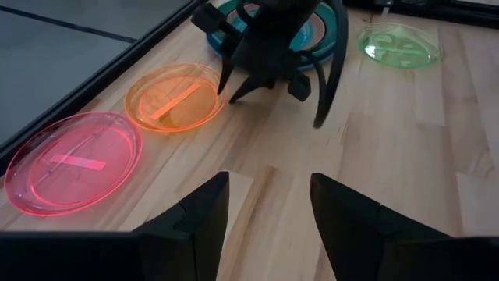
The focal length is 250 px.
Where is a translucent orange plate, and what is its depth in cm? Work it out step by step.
Pixel: (174, 102)
Edges: (125, 98), (224, 98)
Apparent span = 224 - 125 = 99 px
True span ≈ 16.0 cm
Depth = focal length * true span / apparent span = 250 * 16.0 / 99 = 40.4 cm
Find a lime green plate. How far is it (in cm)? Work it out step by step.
Pixel: (395, 44)
Edges: (357, 37), (442, 54)
Apparent span = sqrt((442 - 357)^2 + (54 - 37)^2) = 87 px
True span ≈ 16.2 cm
Depth = focal length * true span / apparent span = 250 * 16.2 / 87 = 46.6 cm
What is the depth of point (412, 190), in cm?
30.1
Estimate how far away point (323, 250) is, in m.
0.26
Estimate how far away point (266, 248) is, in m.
0.26
